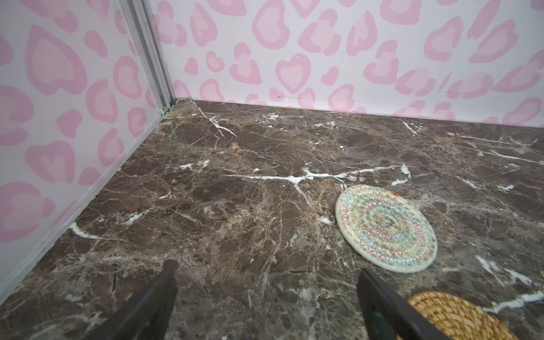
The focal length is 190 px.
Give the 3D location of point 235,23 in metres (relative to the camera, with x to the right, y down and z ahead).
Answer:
(-0.056, -0.258, 0.359)

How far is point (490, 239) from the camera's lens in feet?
0.709

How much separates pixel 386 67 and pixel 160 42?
46.0cm

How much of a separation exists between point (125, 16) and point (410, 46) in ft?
1.711

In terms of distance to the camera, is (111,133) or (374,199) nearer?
(374,199)

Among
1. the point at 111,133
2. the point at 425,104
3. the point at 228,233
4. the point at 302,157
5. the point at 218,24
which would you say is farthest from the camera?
the point at 425,104

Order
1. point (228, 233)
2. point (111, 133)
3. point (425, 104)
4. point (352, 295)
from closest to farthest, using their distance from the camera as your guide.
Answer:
point (352, 295) < point (228, 233) < point (111, 133) < point (425, 104)

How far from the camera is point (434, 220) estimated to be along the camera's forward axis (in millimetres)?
231

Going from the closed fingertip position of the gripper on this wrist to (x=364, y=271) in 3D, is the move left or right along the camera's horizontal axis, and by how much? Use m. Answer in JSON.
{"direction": "right", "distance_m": 0.048}

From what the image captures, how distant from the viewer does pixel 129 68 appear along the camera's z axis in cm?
36.5

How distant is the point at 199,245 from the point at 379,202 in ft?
0.727

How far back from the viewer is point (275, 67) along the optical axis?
400 millimetres

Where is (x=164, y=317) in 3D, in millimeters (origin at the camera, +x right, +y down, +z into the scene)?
(-44, 61, 83)

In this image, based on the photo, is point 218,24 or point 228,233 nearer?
point 228,233

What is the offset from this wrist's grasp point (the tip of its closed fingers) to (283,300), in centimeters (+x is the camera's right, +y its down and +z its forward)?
(1.7, 6.0, 7.8)

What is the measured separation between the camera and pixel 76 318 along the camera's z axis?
0.524 feet

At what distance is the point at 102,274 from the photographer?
18.3 cm

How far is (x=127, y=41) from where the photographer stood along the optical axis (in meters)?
0.354

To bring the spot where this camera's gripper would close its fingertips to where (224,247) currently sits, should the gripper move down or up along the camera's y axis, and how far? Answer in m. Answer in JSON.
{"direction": "down", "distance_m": 0.027}

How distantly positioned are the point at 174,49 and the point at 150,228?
1.160 ft

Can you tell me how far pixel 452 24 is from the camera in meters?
0.328

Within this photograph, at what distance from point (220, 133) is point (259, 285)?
0.243 m

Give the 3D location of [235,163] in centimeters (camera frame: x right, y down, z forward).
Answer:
(-4.5, -0.9, 29.1)

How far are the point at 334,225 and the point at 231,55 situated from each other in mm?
363

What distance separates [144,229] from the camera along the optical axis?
0.707 ft

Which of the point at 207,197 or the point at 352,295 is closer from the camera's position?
the point at 352,295

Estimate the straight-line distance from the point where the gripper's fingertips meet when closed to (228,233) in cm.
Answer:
12.7
